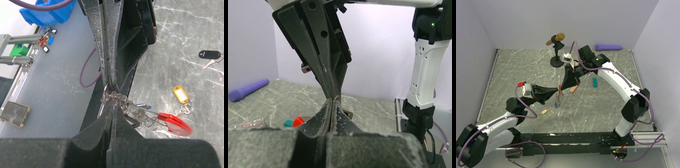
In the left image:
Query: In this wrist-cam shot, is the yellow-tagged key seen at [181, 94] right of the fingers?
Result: yes
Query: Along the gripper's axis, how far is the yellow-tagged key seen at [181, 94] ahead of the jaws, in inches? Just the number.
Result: 6.8
